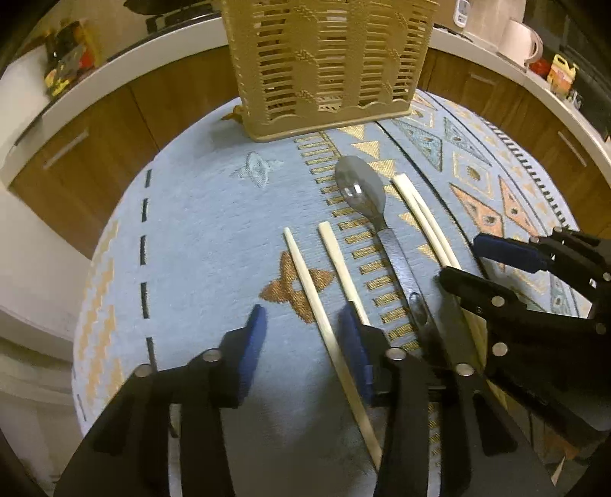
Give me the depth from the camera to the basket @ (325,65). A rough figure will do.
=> 14 cm
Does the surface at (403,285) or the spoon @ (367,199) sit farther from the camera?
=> the spoon @ (367,199)
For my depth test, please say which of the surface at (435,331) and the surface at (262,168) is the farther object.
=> the surface at (262,168)
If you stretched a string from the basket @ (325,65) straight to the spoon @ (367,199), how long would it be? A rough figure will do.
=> 11 cm
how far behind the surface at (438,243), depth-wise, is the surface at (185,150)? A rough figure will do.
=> 5 cm
